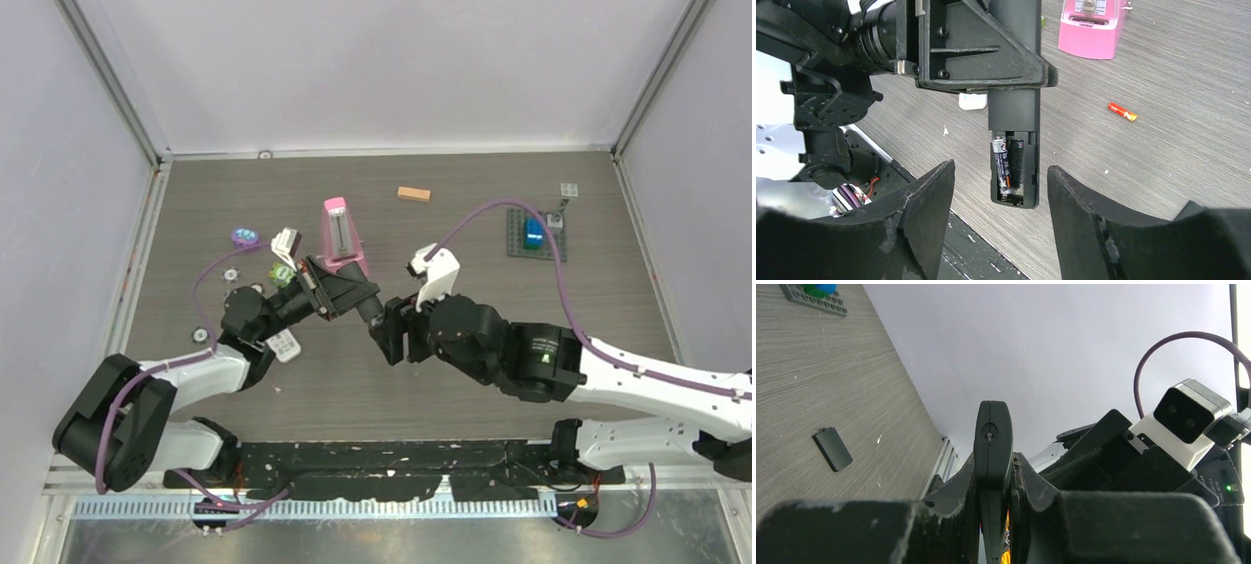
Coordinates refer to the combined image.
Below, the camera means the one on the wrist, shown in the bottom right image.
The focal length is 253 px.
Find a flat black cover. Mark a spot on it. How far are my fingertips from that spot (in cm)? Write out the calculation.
Where the fingertips would meet: at (998, 455), depth ≈ 14.9 cm
Flat black cover: at (832, 449), depth ≈ 33.9 cm
Forward = object depth − fingertip depth = 33.9 − 14.9 = 19.0 cm
Right of the fingertips ≈ -22.9 cm
Down from the fingertips ≈ 1.5 cm
Straight-line distance = √(forward² + right² + down²) = √(19.0² + (-22.9)² + 1.5²) = 29.8 cm
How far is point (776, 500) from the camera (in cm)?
25.2
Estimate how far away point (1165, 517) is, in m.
0.033
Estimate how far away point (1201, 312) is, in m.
0.713
